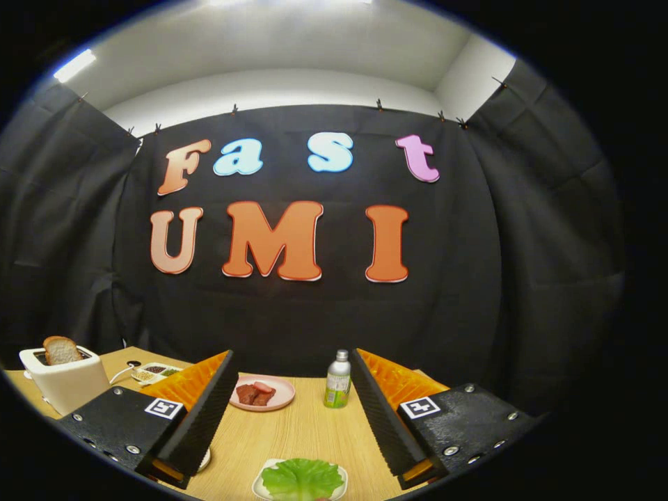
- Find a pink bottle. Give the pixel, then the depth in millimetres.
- I can't find the pink bottle in this picture.
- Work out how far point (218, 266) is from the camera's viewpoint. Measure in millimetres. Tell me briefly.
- The camera sees point (218, 266) at a depth of 797 millimeters.
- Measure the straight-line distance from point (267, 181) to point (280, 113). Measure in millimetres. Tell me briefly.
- Point (280, 113) lies at a distance from point (267, 181) of about 495 millimeters.
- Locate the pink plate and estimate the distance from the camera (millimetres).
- (284, 398), 476 millimeters
